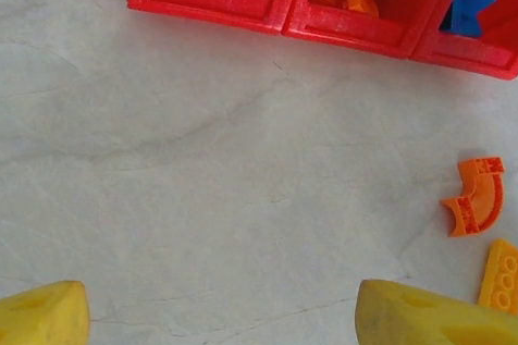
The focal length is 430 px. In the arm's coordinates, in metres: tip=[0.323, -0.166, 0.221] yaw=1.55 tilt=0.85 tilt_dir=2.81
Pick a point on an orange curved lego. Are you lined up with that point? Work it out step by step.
Orange curved lego: pixel (477, 209)
Where the gripper would land if it went straight down: (118, 300)
Offset right in the picture ≈ 0.296 m
Offset up in the picture ≈ 0.069 m
Picture right, in the arm's axes = (cos(yaw), sin(yaw)) = (cos(1.55), sin(1.55)) = (0.021, 1.000)
Picture up, in the arm's axes = (-sin(yaw), cos(yaw)) = (-1.000, 0.021)
Move = offset right * picture right + offset up * picture up = 0.296 * (0.021, 1.000) + 0.069 * (-1.000, 0.021) = (-0.063, 0.297) m
New position = tip + move = (0.323, -0.166) + (-0.063, 0.297) = (0.260, 0.131) m
Distance to move = sqrt((-0.063)^2 + 0.297^2) = 0.304 m
Lined up (within 0.02 m)? 0.304 >= 0.02, so no
